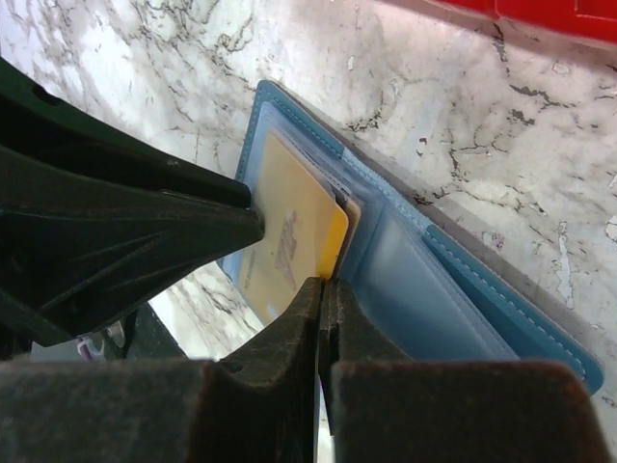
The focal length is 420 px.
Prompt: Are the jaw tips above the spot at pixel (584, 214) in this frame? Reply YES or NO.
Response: NO.

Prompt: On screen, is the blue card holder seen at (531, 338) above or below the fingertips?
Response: Below.

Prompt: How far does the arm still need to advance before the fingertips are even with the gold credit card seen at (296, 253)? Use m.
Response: 0.02

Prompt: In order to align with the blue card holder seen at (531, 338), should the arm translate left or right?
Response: right

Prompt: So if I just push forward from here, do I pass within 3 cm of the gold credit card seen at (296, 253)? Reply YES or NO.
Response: YES.

